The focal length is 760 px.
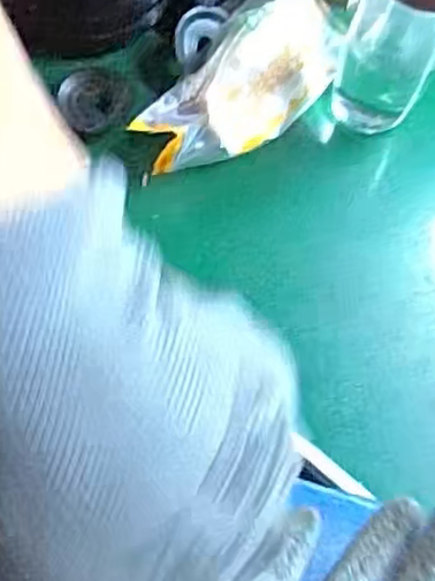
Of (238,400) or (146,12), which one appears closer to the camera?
(238,400)

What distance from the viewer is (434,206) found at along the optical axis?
0.600m

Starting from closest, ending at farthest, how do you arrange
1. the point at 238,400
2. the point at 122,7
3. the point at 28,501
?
1. the point at 28,501
2. the point at 238,400
3. the point at 122,7

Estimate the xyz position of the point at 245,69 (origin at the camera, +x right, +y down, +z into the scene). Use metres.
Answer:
(0.020, -0.165, 0.573)

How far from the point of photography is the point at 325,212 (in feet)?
1.933

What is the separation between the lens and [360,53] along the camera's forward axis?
58.9cm

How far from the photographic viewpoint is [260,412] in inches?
6.83

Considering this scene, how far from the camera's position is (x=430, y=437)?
0.534 meters

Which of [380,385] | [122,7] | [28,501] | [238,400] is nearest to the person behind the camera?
[28,501]

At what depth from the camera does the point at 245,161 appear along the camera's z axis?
23.01 inches

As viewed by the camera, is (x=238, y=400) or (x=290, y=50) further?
(x=290, y=50)

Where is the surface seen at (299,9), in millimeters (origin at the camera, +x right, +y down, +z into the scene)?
(63, -219, 604)

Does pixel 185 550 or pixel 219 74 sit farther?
pixel 219 74

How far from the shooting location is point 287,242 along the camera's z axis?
57.0 cm

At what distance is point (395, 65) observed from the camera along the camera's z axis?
22.84 inches

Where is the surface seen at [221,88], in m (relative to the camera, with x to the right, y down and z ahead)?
(0.002, -0.149, 0.561)

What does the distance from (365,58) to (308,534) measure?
15.63 inches

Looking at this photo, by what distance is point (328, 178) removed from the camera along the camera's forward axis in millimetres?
600

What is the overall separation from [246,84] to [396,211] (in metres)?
0.150

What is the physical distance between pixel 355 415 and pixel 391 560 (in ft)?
0.744

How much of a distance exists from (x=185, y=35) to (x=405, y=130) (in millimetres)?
192

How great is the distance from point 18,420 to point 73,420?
0.035 ft
